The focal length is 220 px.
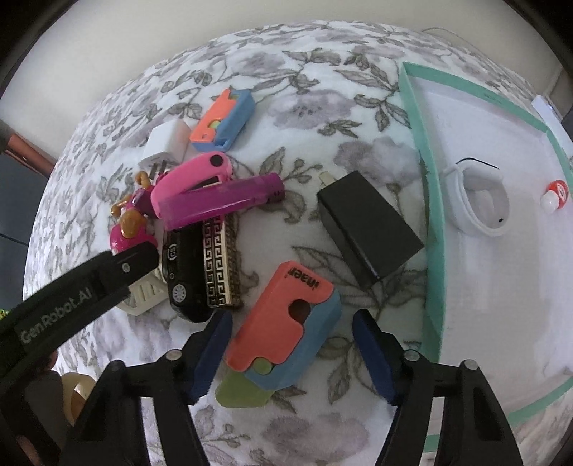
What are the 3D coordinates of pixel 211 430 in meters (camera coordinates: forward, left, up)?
(0.116, 0.058, -0.132)

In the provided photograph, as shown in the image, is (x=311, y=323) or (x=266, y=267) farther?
(x=266, y=267)

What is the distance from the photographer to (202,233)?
0.424ft

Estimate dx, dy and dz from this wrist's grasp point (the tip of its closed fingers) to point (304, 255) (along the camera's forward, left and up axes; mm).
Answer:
(6, -8, 35)

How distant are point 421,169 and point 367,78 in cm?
12.3

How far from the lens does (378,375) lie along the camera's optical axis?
7.1 cm

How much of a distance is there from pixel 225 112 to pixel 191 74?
0.192 m

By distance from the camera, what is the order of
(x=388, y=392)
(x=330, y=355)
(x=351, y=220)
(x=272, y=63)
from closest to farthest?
(x=388, y=392) → (x=351, y=220) → (x=330, y=355) → (x=272, y=63)

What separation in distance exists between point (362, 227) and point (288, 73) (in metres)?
0.209

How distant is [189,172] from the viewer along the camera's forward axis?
0.373 feet

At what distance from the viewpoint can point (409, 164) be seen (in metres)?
0.136

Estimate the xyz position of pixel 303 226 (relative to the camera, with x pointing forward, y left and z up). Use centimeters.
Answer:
(14.0, -0.8, 1.7)

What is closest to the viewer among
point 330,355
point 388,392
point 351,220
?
point 388,392

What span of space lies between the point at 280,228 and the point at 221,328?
0.074 m

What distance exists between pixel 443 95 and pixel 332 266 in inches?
8.40

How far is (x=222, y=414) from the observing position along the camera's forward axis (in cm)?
11.9

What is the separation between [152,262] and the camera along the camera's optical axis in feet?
0.390

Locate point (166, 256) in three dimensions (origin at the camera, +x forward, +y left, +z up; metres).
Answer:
(0.121, 0.076, -0.003)

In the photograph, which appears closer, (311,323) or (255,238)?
(311,323)

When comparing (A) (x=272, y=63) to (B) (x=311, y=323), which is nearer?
(B) (x=311, y=323)

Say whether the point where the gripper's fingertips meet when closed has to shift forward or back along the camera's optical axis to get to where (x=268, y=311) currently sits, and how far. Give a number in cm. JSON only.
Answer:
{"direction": "back", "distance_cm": 1.8}

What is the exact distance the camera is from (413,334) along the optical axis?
112 mm

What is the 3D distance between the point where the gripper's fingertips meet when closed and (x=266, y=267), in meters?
0.033

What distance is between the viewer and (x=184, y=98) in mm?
209

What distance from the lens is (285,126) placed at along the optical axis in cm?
16.3

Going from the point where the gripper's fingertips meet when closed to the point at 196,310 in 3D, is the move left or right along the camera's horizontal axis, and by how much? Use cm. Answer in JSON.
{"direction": "left", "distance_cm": 5.4}

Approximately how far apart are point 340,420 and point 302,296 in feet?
0.284
